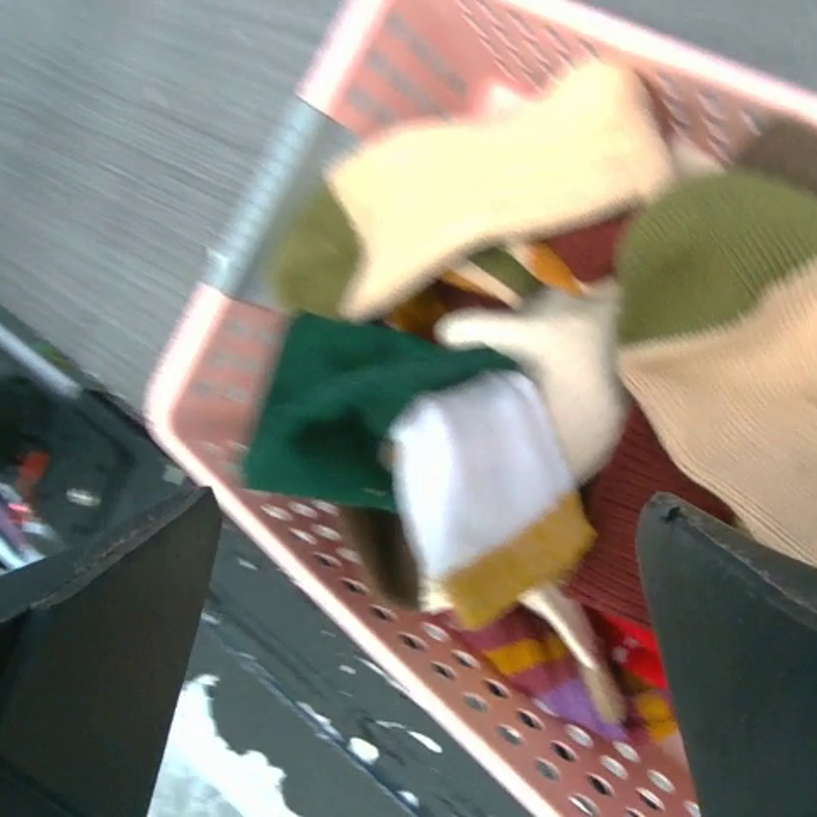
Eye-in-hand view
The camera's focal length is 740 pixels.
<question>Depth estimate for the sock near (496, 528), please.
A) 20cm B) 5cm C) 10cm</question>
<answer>A)</answer>
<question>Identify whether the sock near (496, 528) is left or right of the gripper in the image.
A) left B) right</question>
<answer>B)</answer>
